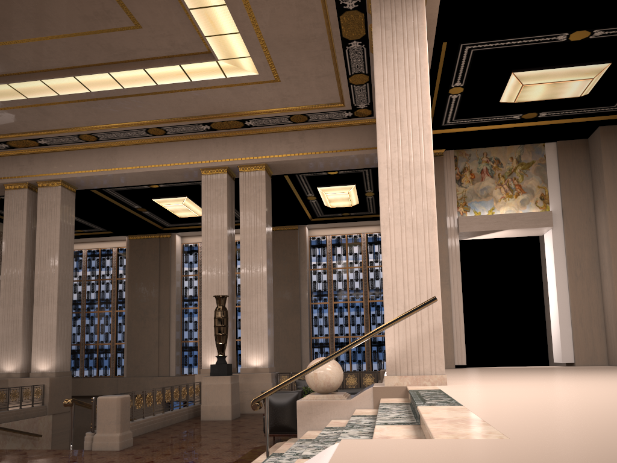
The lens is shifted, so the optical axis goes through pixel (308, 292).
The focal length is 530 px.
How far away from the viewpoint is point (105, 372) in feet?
71.2

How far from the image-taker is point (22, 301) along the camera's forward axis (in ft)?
47.5

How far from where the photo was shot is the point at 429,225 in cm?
661

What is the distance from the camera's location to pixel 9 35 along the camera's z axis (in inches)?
391

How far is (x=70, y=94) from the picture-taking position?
39.2ft

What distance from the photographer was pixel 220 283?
13.7m

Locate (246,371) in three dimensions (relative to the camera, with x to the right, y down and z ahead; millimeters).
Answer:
(-1547, 1968, 13297)

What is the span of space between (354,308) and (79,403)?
13251mm

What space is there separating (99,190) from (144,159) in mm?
2838

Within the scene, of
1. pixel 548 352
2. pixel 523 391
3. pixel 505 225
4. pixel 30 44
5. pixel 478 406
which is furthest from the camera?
pixel 548 352

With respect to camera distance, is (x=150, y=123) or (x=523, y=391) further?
(x=150, y=123)

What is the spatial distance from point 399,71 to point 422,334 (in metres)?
3.41

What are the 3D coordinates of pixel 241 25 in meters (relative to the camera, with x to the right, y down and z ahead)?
(-1.21, -4.82, 9.58)

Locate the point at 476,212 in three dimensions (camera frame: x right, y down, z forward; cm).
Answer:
(411, -195, 1296)

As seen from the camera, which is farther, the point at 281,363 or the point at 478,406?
the point at 281,363

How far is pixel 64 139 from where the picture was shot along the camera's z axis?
14.1m

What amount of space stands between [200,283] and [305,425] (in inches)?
618

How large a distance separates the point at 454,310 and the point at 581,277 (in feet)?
9.78

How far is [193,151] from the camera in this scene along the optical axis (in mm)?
14026

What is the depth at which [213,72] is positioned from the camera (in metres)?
11.1

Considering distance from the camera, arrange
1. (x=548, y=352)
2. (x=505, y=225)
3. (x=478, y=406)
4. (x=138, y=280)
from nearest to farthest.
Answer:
(x=478, y=406) → (x=505, y=225) → (x=548, y=352) → (x=138, y=280)

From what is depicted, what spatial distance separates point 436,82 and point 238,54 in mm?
3913
